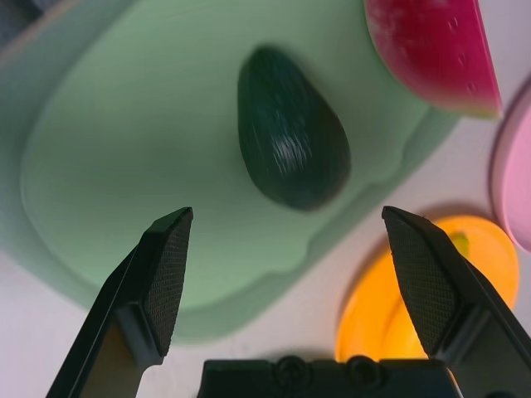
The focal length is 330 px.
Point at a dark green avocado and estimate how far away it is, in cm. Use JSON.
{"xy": [294, 144], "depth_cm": 17.4}
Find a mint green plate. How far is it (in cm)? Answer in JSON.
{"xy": [119, 141], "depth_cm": 18.6}
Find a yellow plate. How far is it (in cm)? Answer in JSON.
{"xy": [377, 329], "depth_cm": 28.2}
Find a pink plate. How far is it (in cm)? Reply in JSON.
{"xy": [511, 169], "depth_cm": 28.1}
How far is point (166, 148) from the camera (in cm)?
19.4
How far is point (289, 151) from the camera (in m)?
0.175
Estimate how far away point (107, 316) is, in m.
0.074
